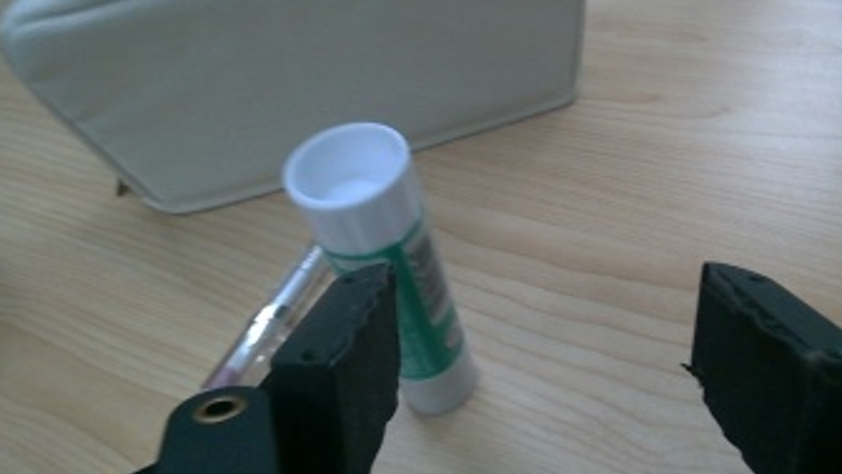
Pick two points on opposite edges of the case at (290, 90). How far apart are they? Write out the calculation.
True span ≈ 21.1 cm
Opposite edges: (28, 90), (577, 90)
Span in the image = 577 − 28 = 549 px
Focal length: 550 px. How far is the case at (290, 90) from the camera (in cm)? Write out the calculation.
Depth = focal length × true span ÷ span in the image = 550 × 21.1 ÷ 549 = 21.1 cm
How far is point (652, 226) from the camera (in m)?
0.215
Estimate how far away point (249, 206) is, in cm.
24.8
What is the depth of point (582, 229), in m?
0.218
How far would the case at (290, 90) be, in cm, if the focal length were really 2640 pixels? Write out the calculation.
Depth = focal length × true span ÷ span in the image = 2640 × 21.1 ÷ 549 = 101.5 cm
